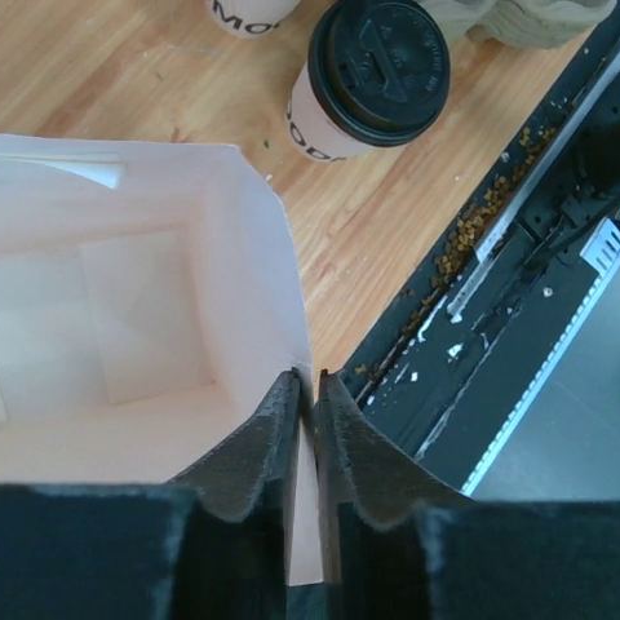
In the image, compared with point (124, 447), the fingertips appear higher.
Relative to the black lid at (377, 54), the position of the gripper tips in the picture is lower.
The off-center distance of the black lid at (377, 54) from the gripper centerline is 0.037m right.
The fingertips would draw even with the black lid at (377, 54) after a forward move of 0.236m.
